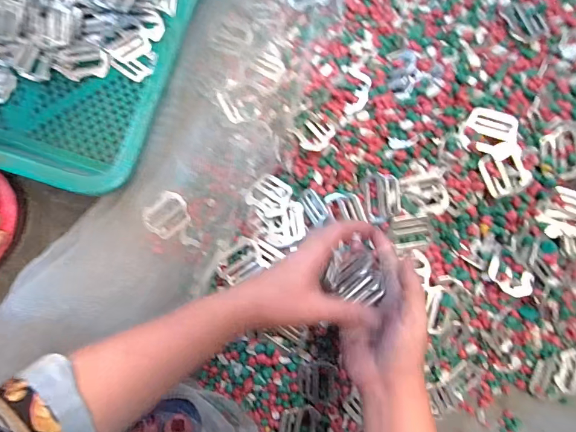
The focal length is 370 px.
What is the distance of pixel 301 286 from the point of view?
314 mm

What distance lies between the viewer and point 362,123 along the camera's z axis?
0.44m

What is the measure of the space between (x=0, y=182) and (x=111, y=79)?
180 mm

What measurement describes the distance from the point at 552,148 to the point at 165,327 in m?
0.45

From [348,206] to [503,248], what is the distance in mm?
189

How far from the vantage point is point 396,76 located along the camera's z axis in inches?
17.41

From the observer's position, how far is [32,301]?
0.37 meters

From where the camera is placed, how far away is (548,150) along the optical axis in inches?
16.52

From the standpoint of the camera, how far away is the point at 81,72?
476 millimetres

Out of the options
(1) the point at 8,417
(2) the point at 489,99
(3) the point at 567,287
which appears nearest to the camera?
(1) the point at 8,417

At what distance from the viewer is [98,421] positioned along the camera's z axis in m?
0.26

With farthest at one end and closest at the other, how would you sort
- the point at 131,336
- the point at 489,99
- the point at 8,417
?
1. the point at 489,99
2. the point at 131,336
3. the point at 8,417

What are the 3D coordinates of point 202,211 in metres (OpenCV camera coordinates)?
(-0.107, -0.006, 0.466)

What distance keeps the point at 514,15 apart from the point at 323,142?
10.85 inches

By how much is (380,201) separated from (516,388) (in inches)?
13.35

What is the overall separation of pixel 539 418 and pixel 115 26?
786mm

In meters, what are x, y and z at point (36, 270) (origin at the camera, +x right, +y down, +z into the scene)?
(-0.257, 0.056, 0.380)

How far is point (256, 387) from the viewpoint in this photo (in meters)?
0.45

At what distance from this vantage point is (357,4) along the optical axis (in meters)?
0.47

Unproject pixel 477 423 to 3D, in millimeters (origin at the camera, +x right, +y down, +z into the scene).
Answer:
(259, 284, 508)

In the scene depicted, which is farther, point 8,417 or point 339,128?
point 339,128

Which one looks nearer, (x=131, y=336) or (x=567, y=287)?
(x=131, y=336)

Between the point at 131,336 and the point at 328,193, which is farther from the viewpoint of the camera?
the point at 328,193
